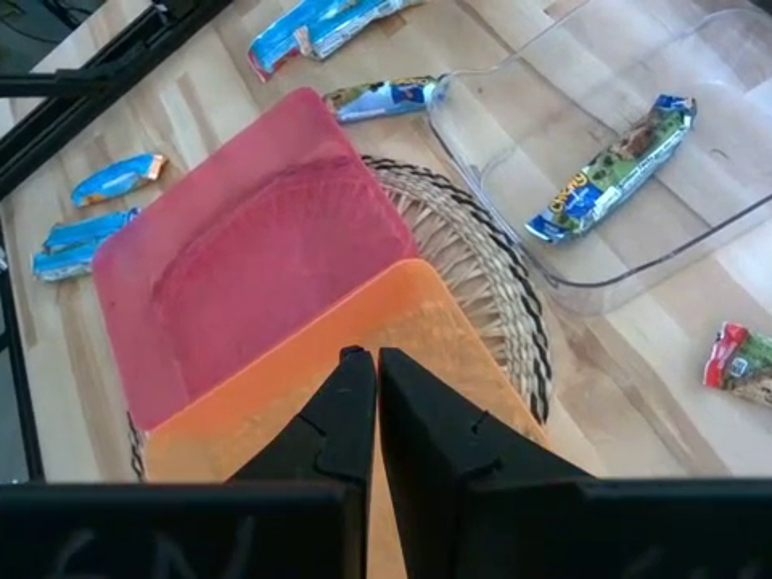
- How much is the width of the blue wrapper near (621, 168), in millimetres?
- 35 millimetres.
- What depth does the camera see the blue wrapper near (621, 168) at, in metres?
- 0.350 metres.
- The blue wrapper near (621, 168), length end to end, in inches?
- 5.1 inches.
